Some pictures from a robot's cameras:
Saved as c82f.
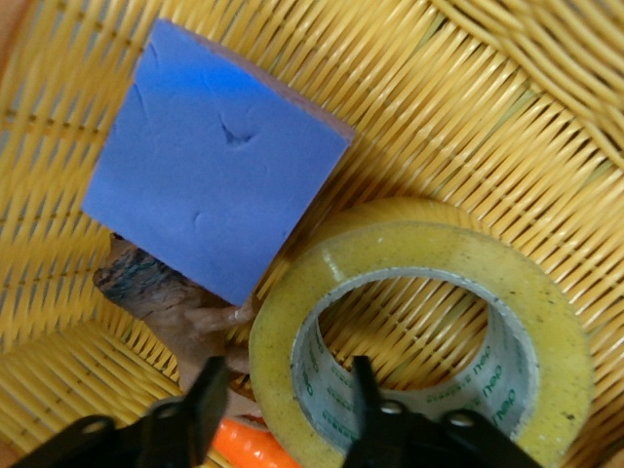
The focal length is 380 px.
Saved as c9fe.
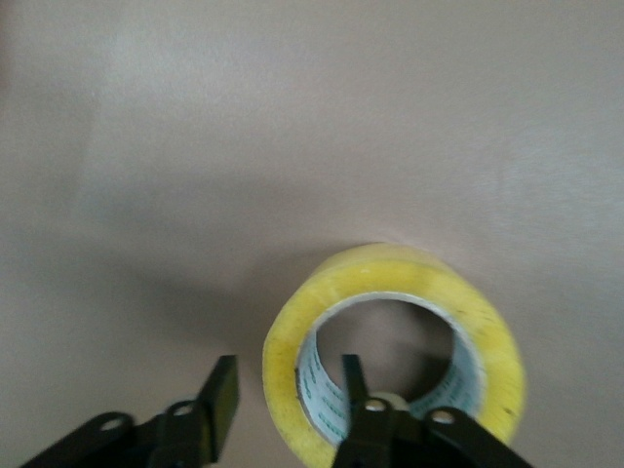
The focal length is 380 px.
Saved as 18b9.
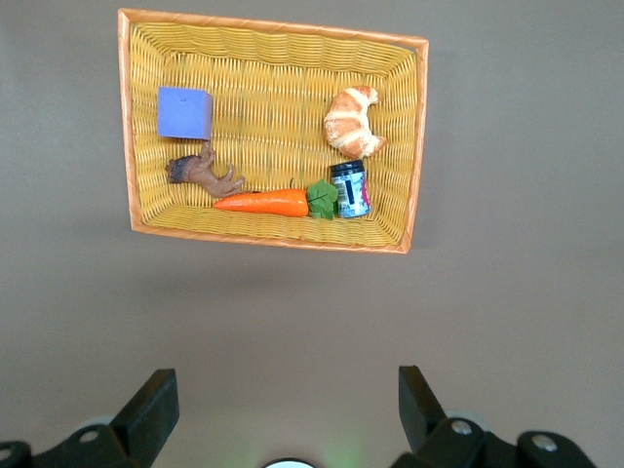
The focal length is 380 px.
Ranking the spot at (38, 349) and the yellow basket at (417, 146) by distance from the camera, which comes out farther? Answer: spot at (38, 349)
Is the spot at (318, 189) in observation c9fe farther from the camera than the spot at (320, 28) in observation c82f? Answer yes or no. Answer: Yes
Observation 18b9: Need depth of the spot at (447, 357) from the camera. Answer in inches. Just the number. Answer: 24.8
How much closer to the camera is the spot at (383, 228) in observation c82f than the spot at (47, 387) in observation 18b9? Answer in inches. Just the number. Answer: 20.4
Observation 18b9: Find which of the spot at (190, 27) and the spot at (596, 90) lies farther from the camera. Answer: spot at (596, 90)
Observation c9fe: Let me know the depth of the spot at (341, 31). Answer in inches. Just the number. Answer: 7.8
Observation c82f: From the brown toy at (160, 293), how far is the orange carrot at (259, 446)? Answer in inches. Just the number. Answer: 3.5
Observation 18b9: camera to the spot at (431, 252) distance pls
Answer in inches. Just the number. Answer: 23.3
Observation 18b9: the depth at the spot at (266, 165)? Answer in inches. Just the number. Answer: 22.1
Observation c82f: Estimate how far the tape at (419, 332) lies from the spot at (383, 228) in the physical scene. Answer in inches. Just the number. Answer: 3.0
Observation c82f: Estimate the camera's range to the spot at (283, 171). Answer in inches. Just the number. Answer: 3.8
